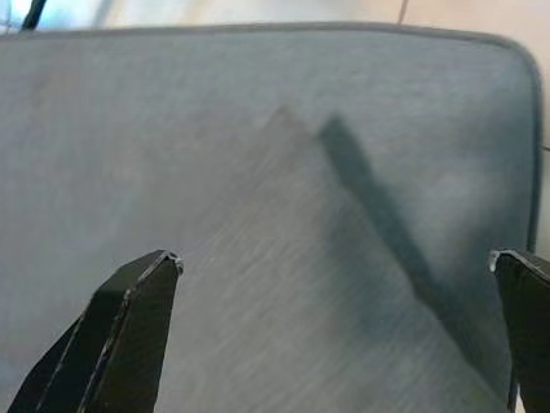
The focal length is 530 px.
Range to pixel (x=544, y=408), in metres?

It's roughly 0.089 meters from the lens.

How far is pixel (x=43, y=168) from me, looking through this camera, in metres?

About 0.347 meters from the camera.

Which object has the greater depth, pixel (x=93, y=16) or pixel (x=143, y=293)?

Farther: pixel (x=93, y=16)

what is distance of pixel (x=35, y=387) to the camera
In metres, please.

Its depth is about 0.075 meters.

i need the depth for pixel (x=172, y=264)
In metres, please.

0.114 meters or so.

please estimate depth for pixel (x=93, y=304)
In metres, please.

About 0.087 meters.

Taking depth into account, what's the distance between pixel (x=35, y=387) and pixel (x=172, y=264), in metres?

0.042 meters

